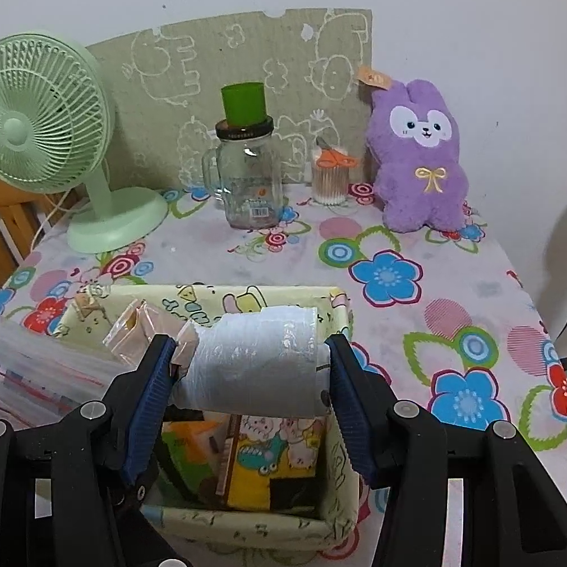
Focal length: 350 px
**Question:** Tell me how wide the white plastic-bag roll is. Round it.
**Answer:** 4 cm.

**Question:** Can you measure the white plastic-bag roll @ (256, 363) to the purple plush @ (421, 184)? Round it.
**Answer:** 38 cm.

